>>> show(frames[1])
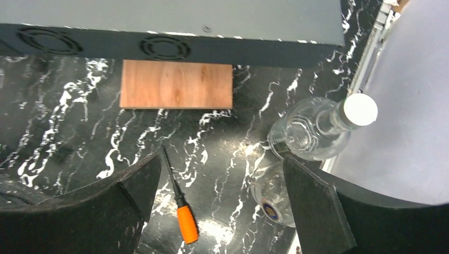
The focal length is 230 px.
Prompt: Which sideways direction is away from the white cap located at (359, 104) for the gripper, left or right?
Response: left

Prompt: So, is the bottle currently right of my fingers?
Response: yes

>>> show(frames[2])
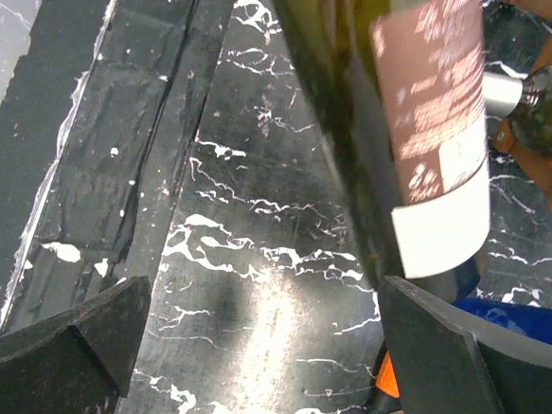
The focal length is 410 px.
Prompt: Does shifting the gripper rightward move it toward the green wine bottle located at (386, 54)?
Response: yes

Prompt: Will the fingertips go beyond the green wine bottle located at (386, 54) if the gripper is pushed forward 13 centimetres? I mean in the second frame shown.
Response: yes

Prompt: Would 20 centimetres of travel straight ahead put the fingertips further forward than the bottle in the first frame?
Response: yes

